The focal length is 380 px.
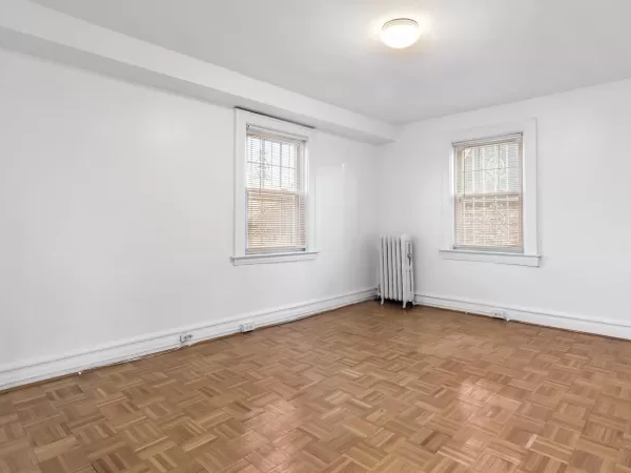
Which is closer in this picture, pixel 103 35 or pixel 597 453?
pixel 597 453

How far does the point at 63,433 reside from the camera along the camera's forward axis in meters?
2.17

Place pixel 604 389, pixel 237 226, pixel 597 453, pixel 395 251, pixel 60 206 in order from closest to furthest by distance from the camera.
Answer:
pixel 597 453
pixel 604 389
pixel 60 206
pixel 237 226
pixel 395 251

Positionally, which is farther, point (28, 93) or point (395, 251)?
point (395, 251)

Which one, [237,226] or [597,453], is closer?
[597,453]

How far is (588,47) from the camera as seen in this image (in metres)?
3.07

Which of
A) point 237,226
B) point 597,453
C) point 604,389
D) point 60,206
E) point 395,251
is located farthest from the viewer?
point 395,251

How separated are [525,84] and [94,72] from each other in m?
4.08

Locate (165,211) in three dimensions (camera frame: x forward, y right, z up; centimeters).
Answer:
(358, -138, 23)

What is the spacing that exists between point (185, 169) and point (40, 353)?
1.89 m

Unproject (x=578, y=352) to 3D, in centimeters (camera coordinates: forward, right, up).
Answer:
(332, 238, -105)

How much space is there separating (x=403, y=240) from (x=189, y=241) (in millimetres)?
2848

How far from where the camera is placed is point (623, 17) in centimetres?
262

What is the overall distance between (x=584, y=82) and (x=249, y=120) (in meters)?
3.52

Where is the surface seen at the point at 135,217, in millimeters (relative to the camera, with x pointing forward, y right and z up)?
(3395, -1571, 170)

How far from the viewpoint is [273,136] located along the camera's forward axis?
4488 mm

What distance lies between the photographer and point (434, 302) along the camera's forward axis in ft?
17.2

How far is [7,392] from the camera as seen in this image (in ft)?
8.92

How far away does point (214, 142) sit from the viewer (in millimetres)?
3930

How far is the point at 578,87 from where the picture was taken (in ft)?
12.9

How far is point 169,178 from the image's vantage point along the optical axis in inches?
142

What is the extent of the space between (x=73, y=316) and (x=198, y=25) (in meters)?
2.43

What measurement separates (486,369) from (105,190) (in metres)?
3.42
